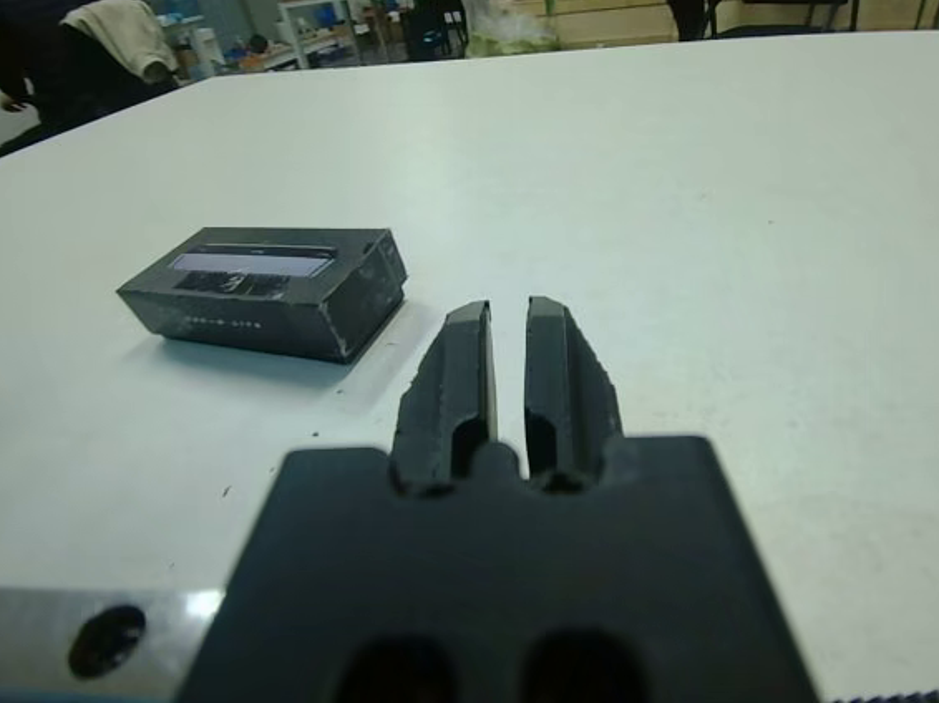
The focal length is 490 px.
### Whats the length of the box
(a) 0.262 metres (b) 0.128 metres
b

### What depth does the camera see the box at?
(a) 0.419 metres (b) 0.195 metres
b

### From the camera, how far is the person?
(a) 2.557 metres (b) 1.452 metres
b

